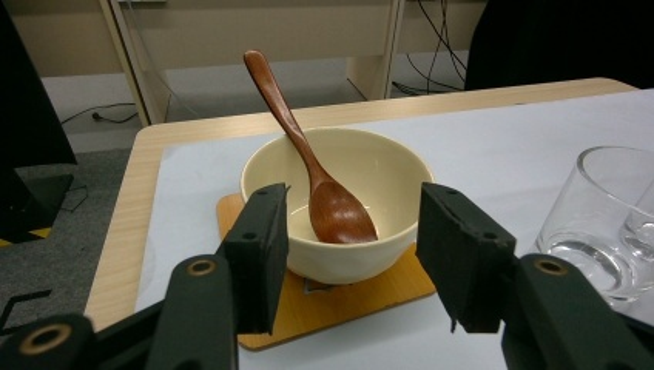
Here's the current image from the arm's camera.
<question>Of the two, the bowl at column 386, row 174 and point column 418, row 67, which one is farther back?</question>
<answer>That's point column 418, row 67.</answer>
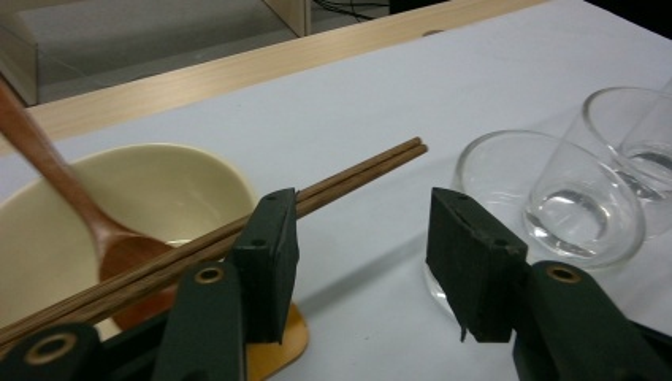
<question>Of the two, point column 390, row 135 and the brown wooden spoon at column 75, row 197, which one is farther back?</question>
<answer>That's point column 390, row 135.</answer>
